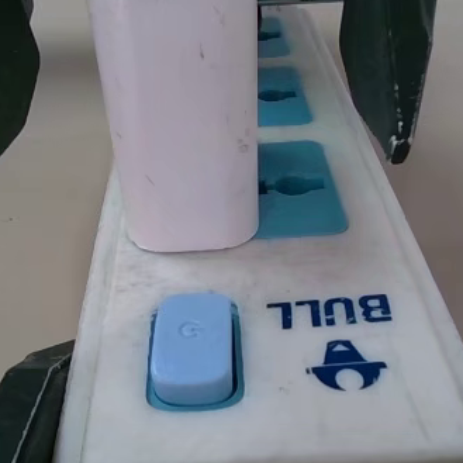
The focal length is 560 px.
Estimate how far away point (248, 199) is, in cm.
9.1
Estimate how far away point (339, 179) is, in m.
0.108
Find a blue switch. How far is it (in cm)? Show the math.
Position in the image: (192, 375)
Opposite edges: (151, 349), (232, 349)
Apparent span = 232 − 151 = 81 px
Physical span ≈ 1.1 cm
Depth = focal length × physical span ÷ apparent span = 560 × 1.1 ÷ 81 = 7.6 cm
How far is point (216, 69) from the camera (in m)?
0.077
